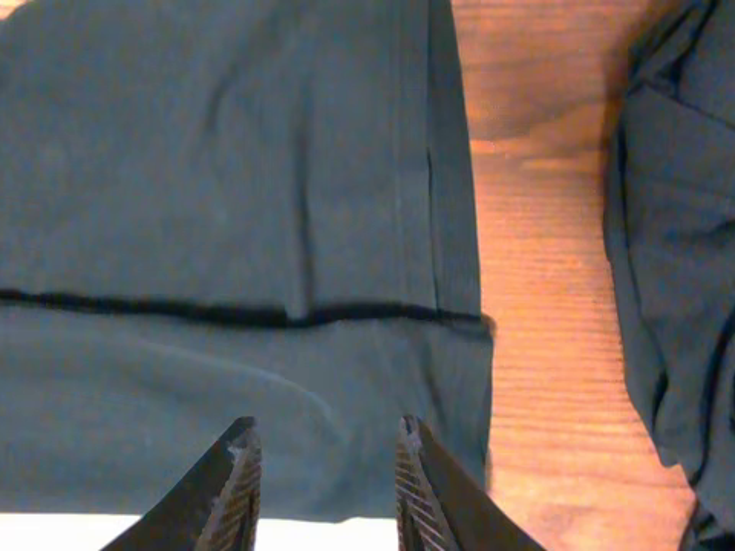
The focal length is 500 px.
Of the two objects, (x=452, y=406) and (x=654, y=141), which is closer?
(x=654, y=141)

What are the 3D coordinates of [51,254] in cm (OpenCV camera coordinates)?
(-18.4, -1.2, 27.4)

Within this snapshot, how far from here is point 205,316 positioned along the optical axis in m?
0.274

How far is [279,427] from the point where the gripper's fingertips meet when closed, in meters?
0.192

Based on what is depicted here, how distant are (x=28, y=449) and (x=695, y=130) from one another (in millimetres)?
390

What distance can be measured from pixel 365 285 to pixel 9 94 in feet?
0.767

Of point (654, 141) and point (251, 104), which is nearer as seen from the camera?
point (654, 141)

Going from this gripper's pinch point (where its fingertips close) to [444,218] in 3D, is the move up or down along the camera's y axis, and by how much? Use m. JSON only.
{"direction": "up", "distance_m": 0.065}

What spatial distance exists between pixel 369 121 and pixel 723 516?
0.263 m

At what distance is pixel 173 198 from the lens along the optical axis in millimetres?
272

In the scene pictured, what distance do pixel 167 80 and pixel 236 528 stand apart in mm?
262

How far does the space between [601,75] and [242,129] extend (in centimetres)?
19.1

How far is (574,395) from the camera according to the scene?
0.272m

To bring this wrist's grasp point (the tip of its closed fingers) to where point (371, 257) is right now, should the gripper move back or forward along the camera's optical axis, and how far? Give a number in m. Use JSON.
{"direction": "forward", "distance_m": 0.177}

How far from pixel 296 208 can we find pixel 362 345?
8.3 centimetres

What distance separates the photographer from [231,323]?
0.274 m

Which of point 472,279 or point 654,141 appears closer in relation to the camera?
point 654,141

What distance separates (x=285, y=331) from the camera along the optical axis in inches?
10.78

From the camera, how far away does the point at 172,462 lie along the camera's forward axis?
0.909 feet

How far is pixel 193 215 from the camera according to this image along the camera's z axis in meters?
0.272

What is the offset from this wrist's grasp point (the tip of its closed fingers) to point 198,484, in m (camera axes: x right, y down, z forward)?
(-0.015, -0.007, -0.030)

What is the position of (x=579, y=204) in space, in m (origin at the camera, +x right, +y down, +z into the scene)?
(0.110, -0.037, 0.269)

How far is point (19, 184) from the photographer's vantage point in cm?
27.2

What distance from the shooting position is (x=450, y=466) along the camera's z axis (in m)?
0.074

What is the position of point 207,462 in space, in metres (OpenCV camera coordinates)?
(-0.023, 0.027, 0.071)
